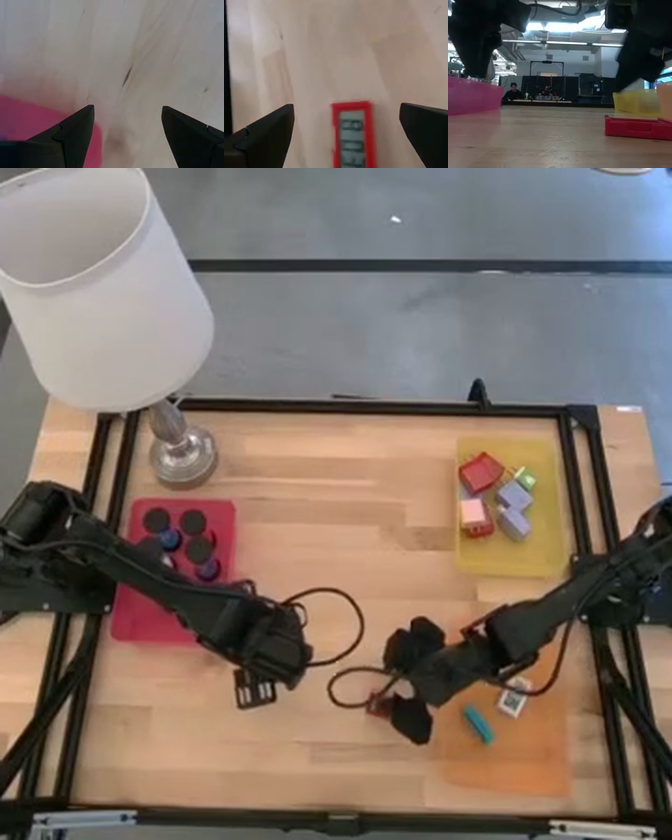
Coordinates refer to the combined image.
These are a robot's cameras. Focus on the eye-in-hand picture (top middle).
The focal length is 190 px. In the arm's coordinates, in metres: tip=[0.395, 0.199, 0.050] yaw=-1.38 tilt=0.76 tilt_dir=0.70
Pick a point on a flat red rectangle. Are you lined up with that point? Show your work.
Flat red rectangle: at (352, 141)
Where the gripper would land if lowered vertically: (369, 118)
Gap right in the picture ~ -0.016 m
Gap up in the picture ~ -0.018 m
Picture right, in the arm's axes = (cos(yaw), sin(yaw)) = (cos(-1.38), sin(-1.38)) = (0.190, -0.982)
Picture up, in the arm's axes = (-sin(yaw), cos(yaw)) = (0.982, 0.190)
Move = gap right * picture right + gap up * picture up = -0.016 * (0.190, -0.982) + (-0.018) * (0.982, 0.190) = (-0.021, 0.012) m
Goal = tip + move = (0.395, 0.199) + (-0.021, 0.012) = (0.374, 0.211) m
Distance to move = sqrt((-0.021)**2 + 0.012**2) = 0.024 m
Lined up (within 0.02 m)? 0.024 >= 0.02, so no
